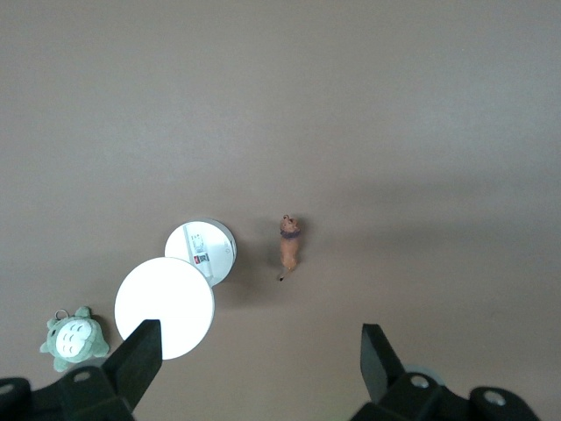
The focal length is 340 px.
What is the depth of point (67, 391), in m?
0.098
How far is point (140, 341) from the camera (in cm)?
12.9
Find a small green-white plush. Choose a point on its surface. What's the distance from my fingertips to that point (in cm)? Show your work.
Where the fingertips would meet: pixel (261, 342), depth ~ 16.4 cm
Small green-white plush: pixel (74, 337), depth ~ 58.4 cm
Ahead = object depth - fingertip depth = 58.4 - 16.4 = 42.0 cm
Right of the fingertips ~ -35.1 cm
Down from the fingertips ~ 15.1 cm
Total distance = sqrt(ahead**2 + right**2 + down**2) = sqrt(42.0**2 + (-35.1)**2 + 15.1**2) = 56.8 cm
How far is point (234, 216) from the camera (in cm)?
60.3
